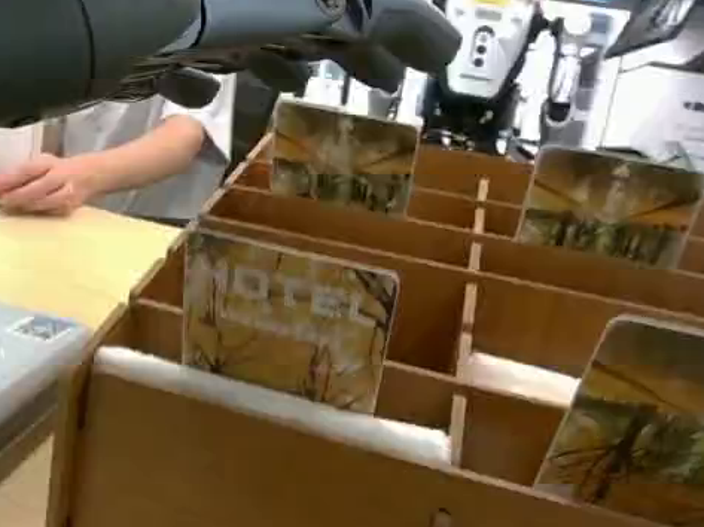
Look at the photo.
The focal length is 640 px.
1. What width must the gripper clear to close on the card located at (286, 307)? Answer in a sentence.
My estimate is 4.6cm.
